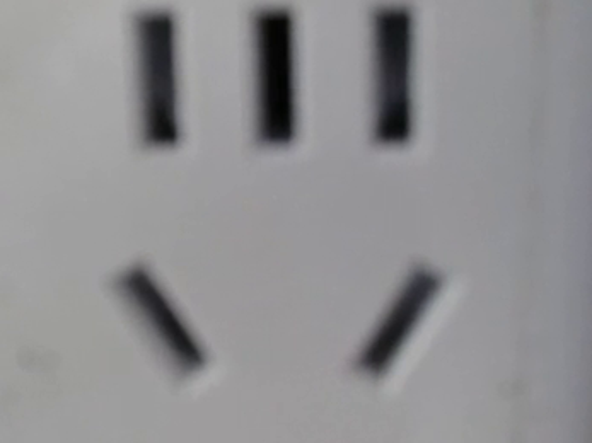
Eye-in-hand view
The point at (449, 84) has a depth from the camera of 4.6 centimetres.
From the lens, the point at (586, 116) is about 4.7 centimetres away.
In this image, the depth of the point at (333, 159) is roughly 4.7 centimetres.
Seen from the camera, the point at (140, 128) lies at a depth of 4.7 centimetres.
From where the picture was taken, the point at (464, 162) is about 4.7 centimetres away.
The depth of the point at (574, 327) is 4.9 centimetres.
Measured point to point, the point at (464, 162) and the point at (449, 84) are 0.4 centimetres apart.
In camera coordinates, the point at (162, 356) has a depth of 5.0 centimetres.
